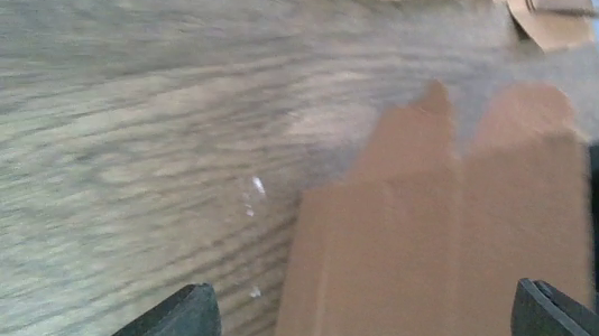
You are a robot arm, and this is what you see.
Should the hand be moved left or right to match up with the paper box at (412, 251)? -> right
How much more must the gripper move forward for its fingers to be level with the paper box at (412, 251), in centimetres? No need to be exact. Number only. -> 9
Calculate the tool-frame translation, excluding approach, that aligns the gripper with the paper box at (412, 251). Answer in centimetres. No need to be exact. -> right 2, then down 6
